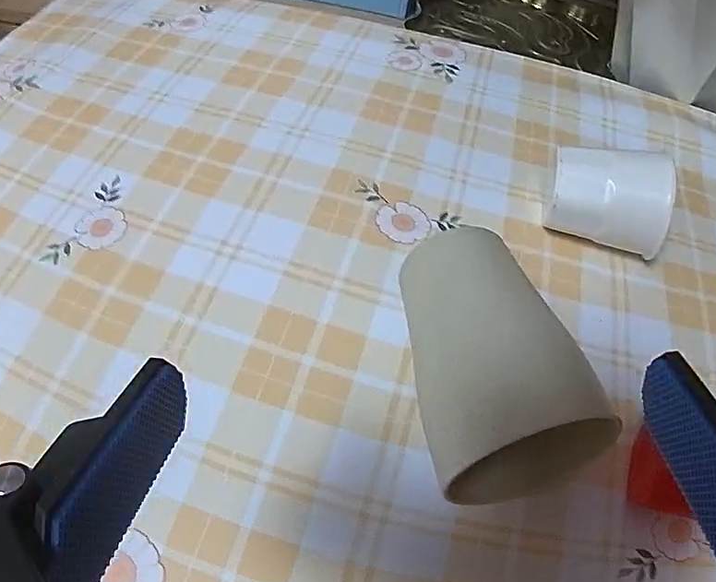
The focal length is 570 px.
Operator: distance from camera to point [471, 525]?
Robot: 8.6 inches
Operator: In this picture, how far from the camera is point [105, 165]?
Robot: 12.4 inches
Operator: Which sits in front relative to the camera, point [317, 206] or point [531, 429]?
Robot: point [531, 429]
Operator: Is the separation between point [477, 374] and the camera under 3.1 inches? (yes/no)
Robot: no
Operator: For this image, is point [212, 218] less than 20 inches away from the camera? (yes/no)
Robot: yes
